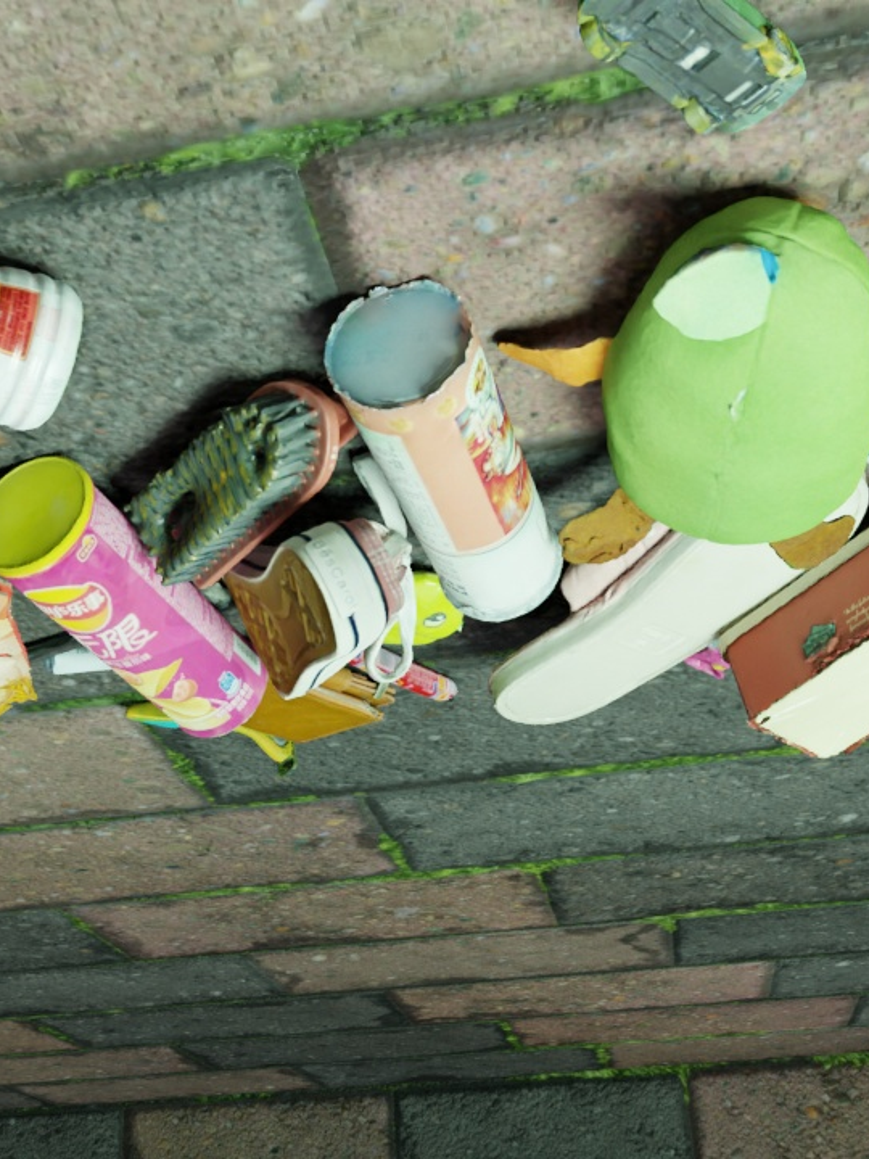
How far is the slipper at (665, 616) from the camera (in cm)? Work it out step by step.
Edge pixels: (521, 724), (761, 543)
Real size across the view ≈ 17.6 cm
Size in pixels = √((761 - 521)² + (724 - 543)²) = 301 px
Focal length ≈ 1480 px
Depth = focal length · real size / size in pixels = 1480 · 17.6 / 301 = 86.5 cm
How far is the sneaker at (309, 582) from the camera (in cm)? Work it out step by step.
Edge pixels: (252, 646), (402, 520)
Real size across the view ≈ 10.6 cm
Size in pixels = √((402 - 252)² + (646 - 520)²) = 196 px
Depth = focal length · real size / size in pixels = 1480 · 10.6 / 196 = 80.0 cm
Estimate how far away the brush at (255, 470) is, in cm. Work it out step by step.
Edge pixels: (153, 557), (333, 397)
Real size across the view ≈ 12.3 cm
Size in pixels = √((333 - 153)² + (557 - 397)²) = 241 px
Depth = focal length · real size / size in pixels = 1480 · 12.3 / 241 = 75.5 cm
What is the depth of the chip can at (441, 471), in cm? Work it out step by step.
Edge pixels: (370, 288), (517, 618)
Real size across the view ≈ 17.9 cm
Size in pixels = √((517 - 370)² + (618 - 288)²) = 361 px
Depth = focal length · real size / size in pixels = 1480 · 17.9 / 361 = 73.4 cm
